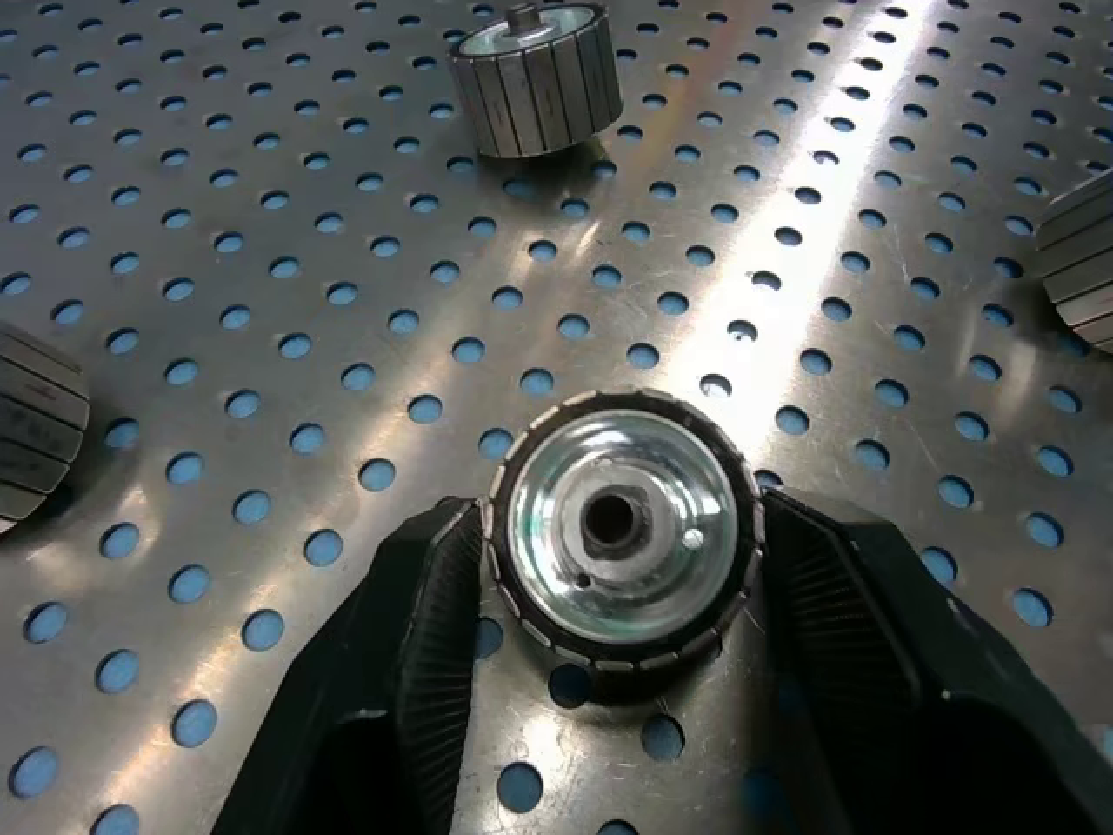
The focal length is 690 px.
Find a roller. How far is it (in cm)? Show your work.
Pixel: (625, 527)
Edge pixels: (547, 648), (700, 413)
Apparent size = √((700 − 547)² + (648 − 413)²) = 280 px
Real size ≈ 4.2 cm
Distance from the camera = focal length × real size / apparent size = 690 × 4.2 / 280 = 10.3 cm
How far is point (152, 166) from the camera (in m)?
0.158
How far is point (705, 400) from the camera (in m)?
0.125
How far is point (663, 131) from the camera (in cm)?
16.7
